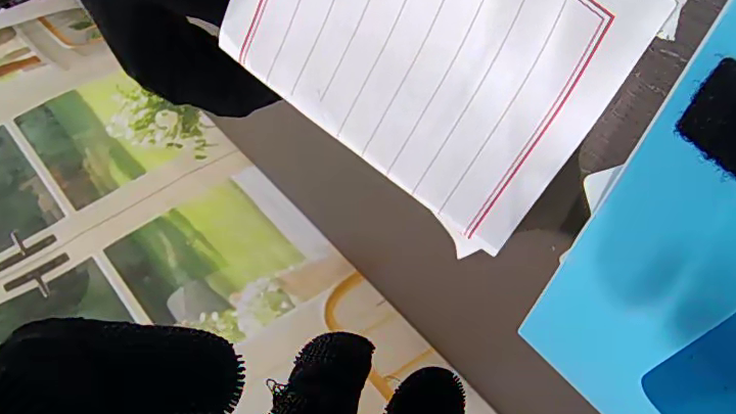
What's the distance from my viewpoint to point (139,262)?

I'd say 58.0 cm.

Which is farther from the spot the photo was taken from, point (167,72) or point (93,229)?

Point (93,229), I'd say.

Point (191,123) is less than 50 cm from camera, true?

no

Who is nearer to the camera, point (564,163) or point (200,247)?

It's point (564,163).

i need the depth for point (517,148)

The camera is 26.6 cm from point (517,148).

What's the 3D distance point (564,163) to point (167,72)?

Estimated: 22.4 cm.

